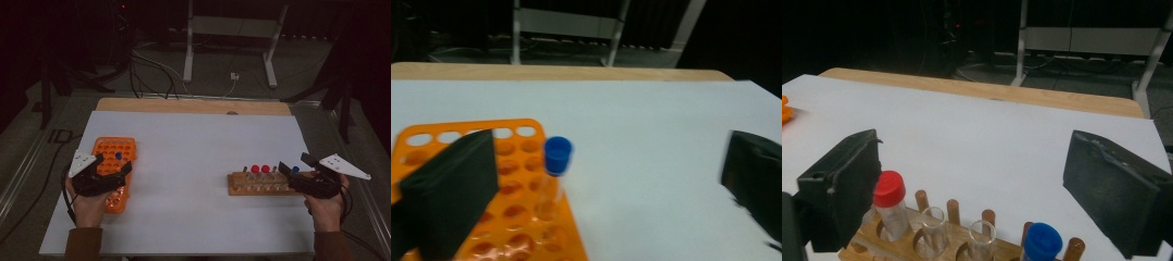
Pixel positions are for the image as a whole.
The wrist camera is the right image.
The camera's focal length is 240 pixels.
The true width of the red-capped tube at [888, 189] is 0.017 metres.
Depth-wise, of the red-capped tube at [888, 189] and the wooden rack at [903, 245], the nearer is the red-capped tube.
